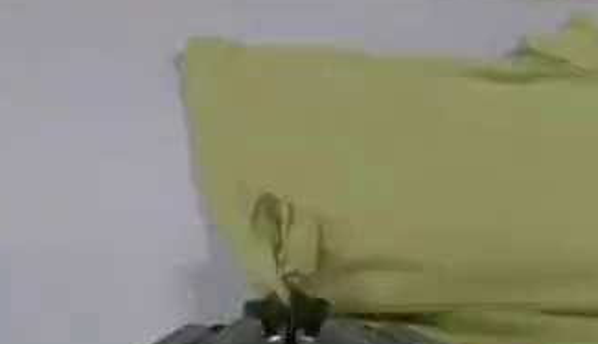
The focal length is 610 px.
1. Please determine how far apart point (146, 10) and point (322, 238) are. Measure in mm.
The vector from point (146, 10) to point (322, 238) has a length of 293mm.
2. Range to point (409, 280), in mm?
Point (409, 280) appears at a camera distance of 272mm.
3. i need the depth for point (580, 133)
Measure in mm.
The distance between the camera and point (580, 133) comes out to 408mm.
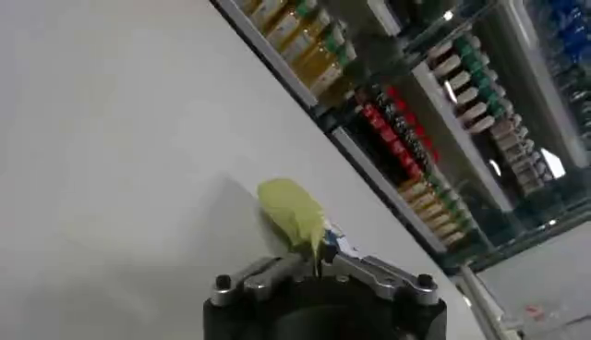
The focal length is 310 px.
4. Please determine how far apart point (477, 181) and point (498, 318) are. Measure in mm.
The vector from point (477, 181) to point (498, 318) has a length of 703mm.
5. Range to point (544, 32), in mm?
Point (544, 32) appears at a camera distance of 1071mm.
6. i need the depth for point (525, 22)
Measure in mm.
The distance between the camera and point (525, 22) comes out to 983mm.
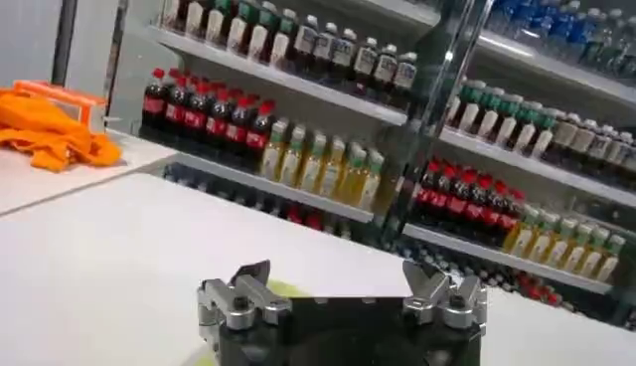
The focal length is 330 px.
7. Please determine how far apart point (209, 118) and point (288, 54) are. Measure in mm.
The vector from point (209, 118) to point (288, 54) has a length of 341mm.
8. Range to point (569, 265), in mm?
Point (569, 265) appears at a camera distance of 1234mm.
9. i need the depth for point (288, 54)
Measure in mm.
The distance between the camera and point (288, 54) comes out to 1091mm.
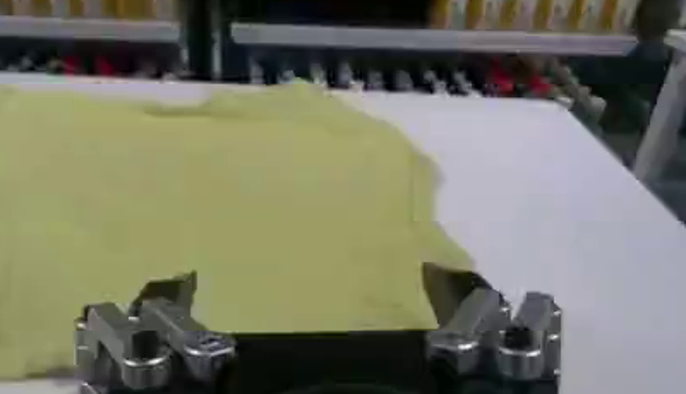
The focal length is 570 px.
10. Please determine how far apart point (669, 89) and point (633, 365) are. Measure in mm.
The vector from point (669, 89) to point (633, 365) has a length of 927mm.
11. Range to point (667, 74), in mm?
Point (667, 74) appears at a camera distance of 1135mm.
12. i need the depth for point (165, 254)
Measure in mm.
The distance between the camera and point (165, 254) comes out to 409mm.
